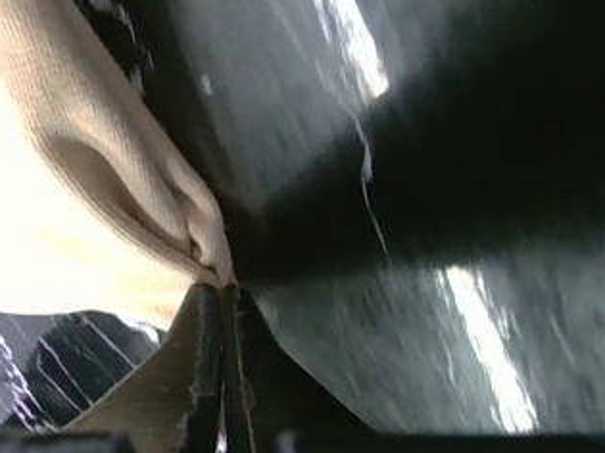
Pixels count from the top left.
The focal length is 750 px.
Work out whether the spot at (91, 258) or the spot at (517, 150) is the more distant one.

The spot at (91, 258).

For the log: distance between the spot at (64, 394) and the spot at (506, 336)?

219 millimetres.

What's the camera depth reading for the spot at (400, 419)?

158 millimetres.

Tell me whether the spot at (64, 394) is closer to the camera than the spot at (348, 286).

No.

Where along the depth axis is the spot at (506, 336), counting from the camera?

122 millimetres.

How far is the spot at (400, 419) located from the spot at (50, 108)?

93 millimetres.

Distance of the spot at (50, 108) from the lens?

125 millimetres.

